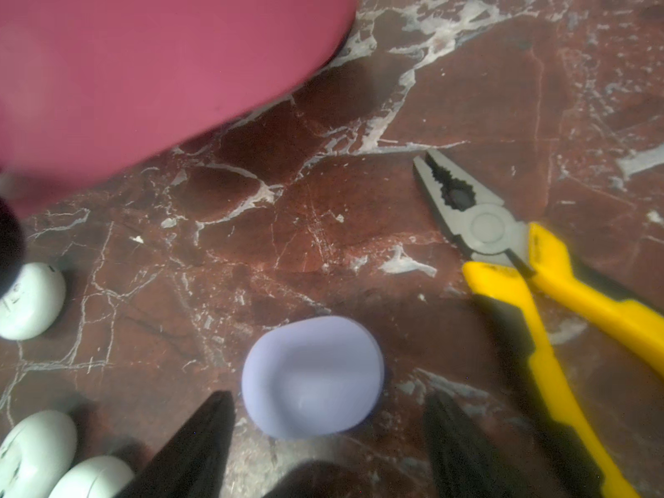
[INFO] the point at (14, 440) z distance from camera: 14.7 cm
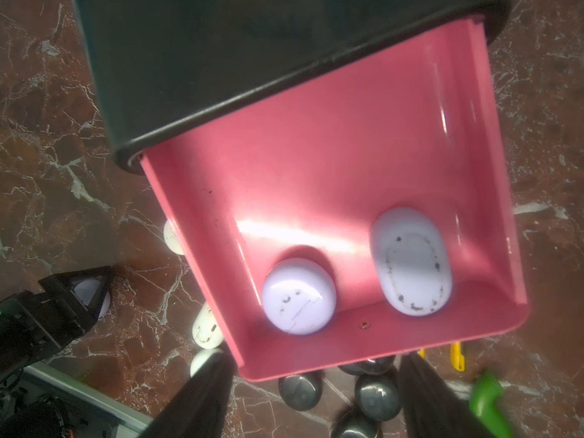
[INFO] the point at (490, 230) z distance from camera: 12.9 cm
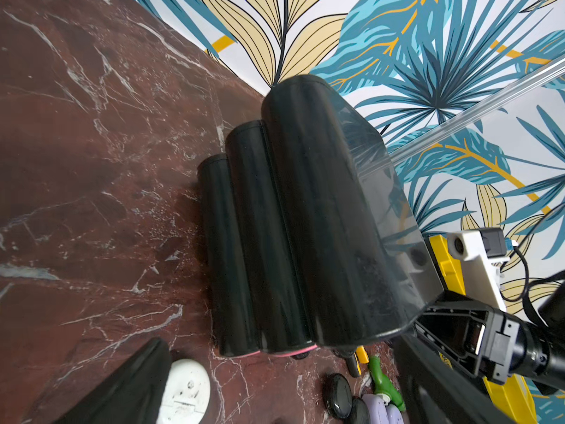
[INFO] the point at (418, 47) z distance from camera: 53.3 cm
